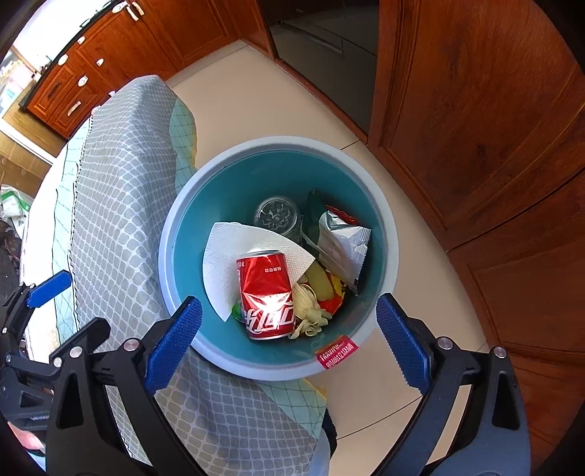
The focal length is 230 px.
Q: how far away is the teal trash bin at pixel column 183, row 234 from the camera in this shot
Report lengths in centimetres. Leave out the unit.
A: 24
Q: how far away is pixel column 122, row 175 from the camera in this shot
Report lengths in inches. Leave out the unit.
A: 7
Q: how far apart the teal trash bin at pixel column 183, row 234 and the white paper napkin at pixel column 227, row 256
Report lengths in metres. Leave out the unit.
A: 0.06
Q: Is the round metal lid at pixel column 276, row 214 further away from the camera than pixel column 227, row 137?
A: No
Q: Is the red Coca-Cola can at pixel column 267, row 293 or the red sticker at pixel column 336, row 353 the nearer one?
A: red sticker
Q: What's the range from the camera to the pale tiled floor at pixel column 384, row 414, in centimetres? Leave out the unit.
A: 46
